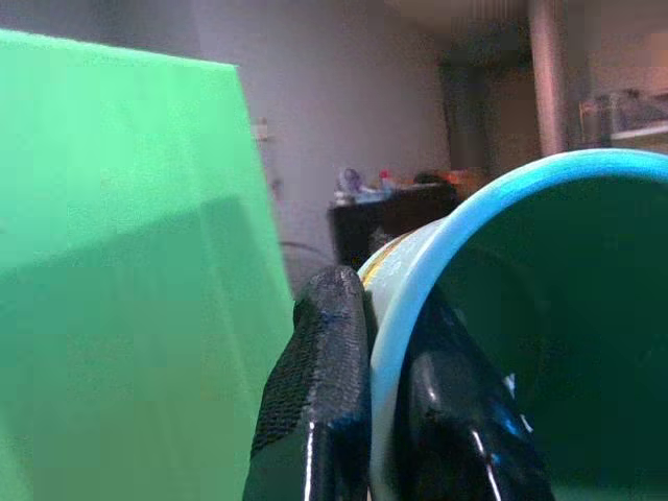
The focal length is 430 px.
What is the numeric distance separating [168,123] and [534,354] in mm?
311

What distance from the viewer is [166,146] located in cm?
33.1

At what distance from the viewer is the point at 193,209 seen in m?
0.353

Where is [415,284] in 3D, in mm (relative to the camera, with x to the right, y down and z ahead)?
(11, 5, 58)

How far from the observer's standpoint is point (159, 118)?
0.325 meters

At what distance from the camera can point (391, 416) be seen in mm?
58

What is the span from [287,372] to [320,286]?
17mm

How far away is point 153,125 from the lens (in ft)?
1.058

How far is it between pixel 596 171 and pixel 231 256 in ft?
1.155

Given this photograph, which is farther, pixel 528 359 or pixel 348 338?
pixel 528 359

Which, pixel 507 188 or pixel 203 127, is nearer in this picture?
pixel 507 188

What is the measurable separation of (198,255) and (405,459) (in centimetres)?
33.0

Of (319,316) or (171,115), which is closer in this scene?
(319,316)

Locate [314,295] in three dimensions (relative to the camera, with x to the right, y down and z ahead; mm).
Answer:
(-3, 7, 68)

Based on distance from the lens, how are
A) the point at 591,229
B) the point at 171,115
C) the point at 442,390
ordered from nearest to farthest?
1. the point at 442,390
2. the point at 591,229
3. the point at 171,115

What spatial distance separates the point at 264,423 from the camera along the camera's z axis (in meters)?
0.053

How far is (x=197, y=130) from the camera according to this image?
0.353 metres

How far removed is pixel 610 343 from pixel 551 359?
1.8 cm

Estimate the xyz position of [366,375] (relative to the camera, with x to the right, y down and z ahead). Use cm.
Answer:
(0.4, 1.6, 5.5)

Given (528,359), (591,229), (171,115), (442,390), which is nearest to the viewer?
(442,390)

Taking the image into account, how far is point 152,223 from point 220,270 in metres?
0.076

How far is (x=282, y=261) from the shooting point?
43.1 cm

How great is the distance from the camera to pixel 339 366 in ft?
0.177
